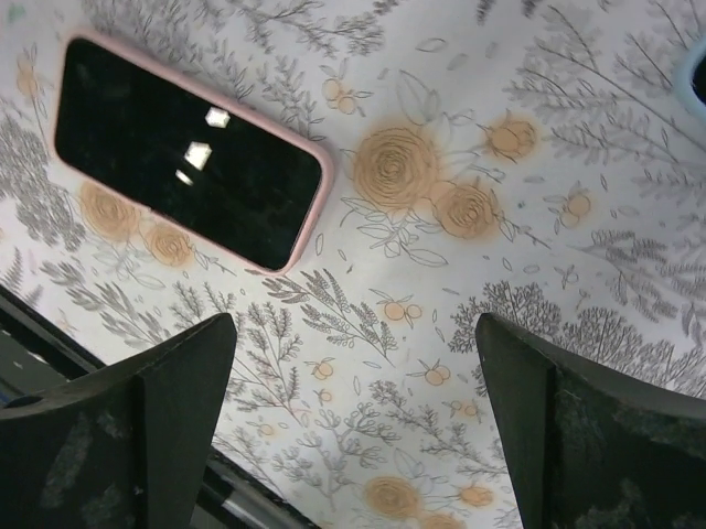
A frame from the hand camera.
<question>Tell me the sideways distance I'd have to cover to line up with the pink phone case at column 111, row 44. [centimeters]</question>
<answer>Roughly 11.9 centimetres left for the pink phone case at column 111, row 44.</answer>
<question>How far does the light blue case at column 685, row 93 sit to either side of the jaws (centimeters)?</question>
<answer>I'd say 13.5 centimetres right.</answer>
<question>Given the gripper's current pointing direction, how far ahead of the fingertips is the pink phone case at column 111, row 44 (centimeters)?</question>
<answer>14.1 centimetres from the fingertips.</answer>
